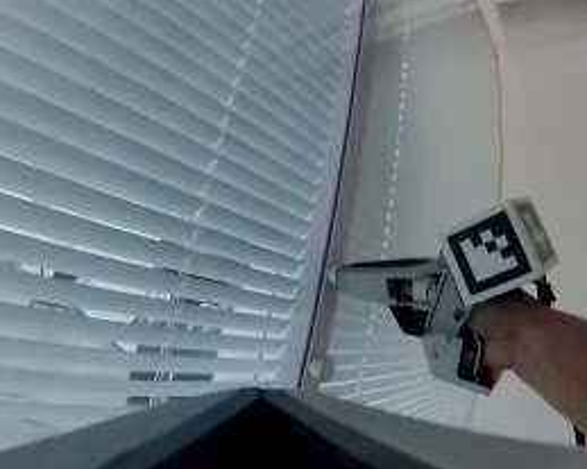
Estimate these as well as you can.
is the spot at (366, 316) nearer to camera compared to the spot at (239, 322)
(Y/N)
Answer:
N
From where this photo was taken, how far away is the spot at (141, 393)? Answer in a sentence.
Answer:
In camera coordinates, the spot at (141, 393) has a depth of 25.4 centimetres.
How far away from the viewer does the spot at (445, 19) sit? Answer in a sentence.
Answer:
The spot at (445, 19) sits 82.8 centimetres from the camera.
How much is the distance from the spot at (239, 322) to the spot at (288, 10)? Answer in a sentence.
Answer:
The vector from the spot at (239, 322) to the spot at (288, 10) has a length of 36.4 centimetres.
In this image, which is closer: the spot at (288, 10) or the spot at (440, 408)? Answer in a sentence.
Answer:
Measured from the camera, the closer of the spot at (288, 10) and the spot at (440, 408) is the spot at (288, 10).
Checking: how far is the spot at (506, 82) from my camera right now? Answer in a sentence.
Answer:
The estimated depth of the spot at (506, 82) from the camera is 143.3 centimetres.
